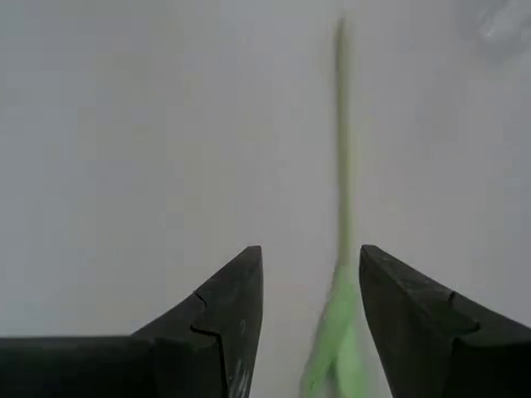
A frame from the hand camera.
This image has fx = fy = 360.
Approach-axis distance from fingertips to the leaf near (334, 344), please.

92 millimeters

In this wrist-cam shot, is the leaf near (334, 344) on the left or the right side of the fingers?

right

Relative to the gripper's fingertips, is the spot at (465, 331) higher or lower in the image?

lower

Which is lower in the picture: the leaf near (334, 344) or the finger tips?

the leaf near (334, 344)

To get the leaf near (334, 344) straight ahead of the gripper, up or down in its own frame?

down

